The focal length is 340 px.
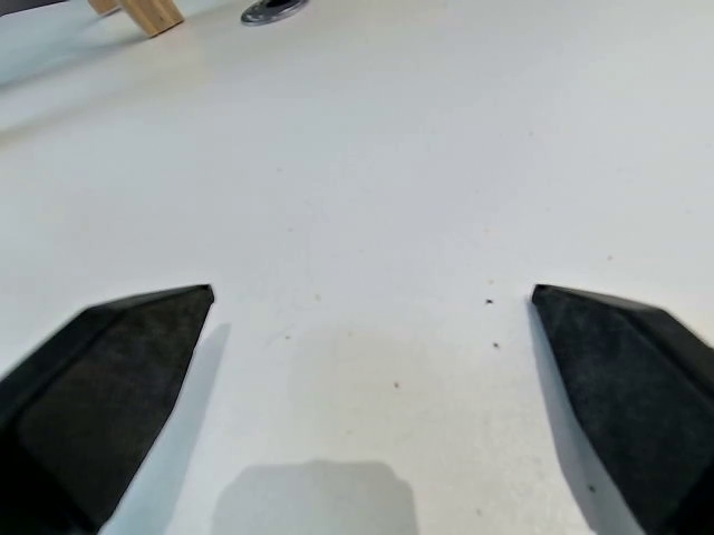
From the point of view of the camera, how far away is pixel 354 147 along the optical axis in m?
0.157

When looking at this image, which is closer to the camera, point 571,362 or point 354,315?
point 571,362

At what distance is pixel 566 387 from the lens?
84 millimetres

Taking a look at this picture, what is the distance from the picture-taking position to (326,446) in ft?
0.291

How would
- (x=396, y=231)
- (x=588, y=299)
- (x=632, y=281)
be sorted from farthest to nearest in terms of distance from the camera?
(x=396, y=231) > (x=632, y=281) > (x=588, y=299)

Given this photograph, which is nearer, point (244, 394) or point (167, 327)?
point (167, 327)

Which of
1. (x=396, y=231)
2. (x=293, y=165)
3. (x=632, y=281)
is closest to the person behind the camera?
(x=632, y=281)

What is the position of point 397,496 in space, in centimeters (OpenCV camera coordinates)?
(0.8, 5.0, 7.9)

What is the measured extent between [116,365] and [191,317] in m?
0.024

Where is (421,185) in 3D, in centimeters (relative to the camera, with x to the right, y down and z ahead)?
(2.4, -3.9, 13.6)

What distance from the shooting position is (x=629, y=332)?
63mm

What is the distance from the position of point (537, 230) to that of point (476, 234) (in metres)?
0.019

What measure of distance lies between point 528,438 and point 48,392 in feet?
0.312

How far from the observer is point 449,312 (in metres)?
0.103

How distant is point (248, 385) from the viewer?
4.05 inches

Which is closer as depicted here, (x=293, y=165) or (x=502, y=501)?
(x=502, y=501)

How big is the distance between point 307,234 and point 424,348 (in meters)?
0.066

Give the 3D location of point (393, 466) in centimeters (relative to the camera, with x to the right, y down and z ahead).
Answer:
(0.8, 4.5, 8.3)

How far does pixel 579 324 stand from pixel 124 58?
0.405 m

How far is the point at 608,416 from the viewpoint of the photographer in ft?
0.220

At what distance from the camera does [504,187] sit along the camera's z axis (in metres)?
0.127

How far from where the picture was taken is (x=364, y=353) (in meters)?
0.101

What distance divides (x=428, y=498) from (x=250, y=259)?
0.100m
